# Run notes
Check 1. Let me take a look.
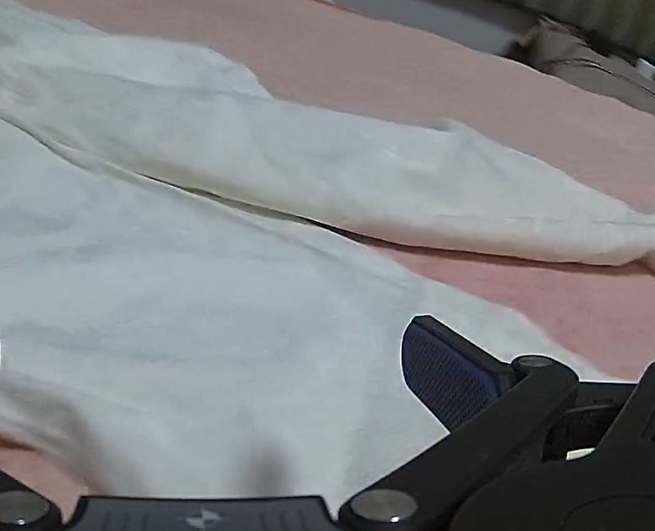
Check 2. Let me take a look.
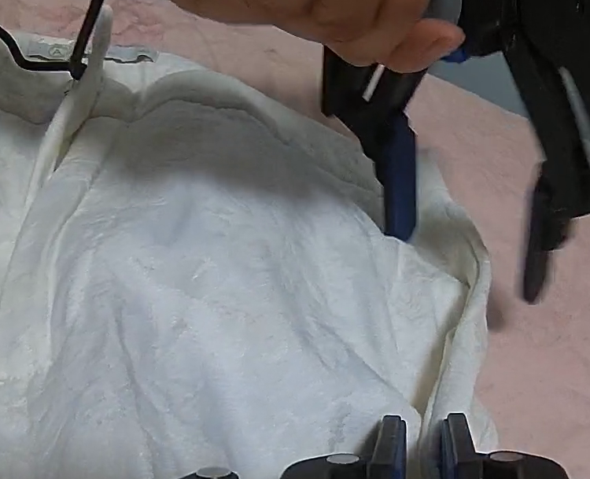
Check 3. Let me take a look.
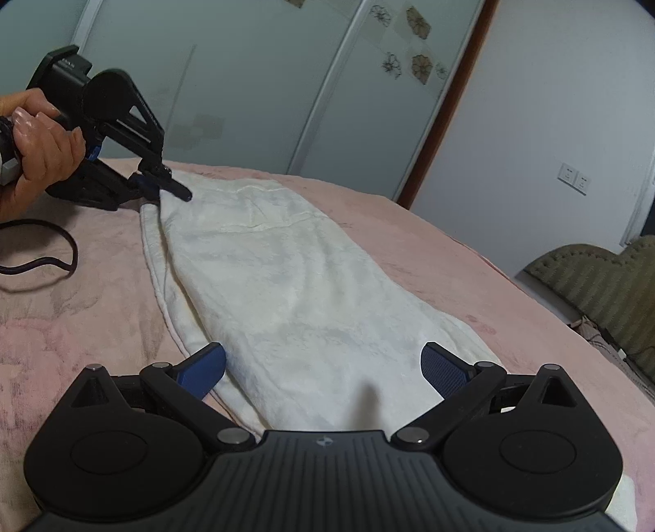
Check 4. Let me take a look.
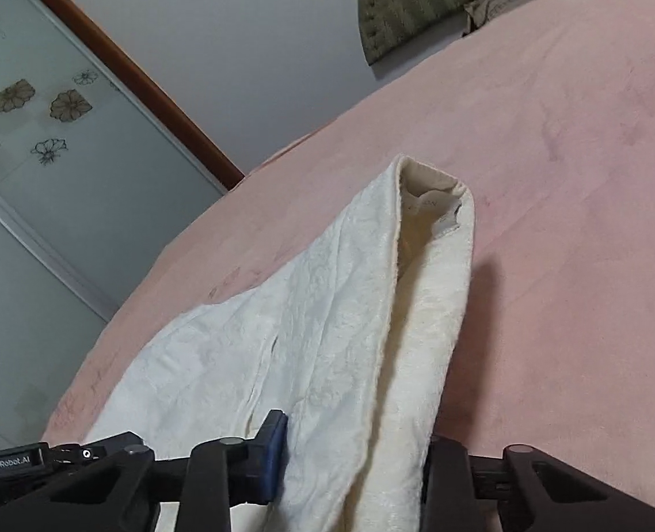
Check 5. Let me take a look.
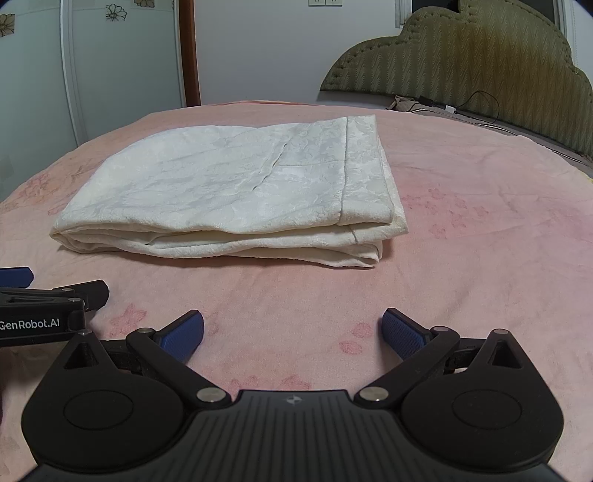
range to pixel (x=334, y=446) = 0.04 meters.
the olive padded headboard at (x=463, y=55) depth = 0.98 meters.
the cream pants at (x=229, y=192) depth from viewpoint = 0.20 meters.
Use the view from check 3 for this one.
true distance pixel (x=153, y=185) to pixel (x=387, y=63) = 1.24 meters.
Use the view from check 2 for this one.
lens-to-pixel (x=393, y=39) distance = 0.17 meters.
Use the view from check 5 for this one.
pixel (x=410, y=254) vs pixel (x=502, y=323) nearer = Pixel (x=502, y=323).
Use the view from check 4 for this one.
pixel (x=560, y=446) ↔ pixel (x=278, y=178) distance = 0.60 meters.
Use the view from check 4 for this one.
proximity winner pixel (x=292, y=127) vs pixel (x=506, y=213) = Pixel (x=506, y=213).
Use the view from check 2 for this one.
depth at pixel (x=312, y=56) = 0.44 meters.
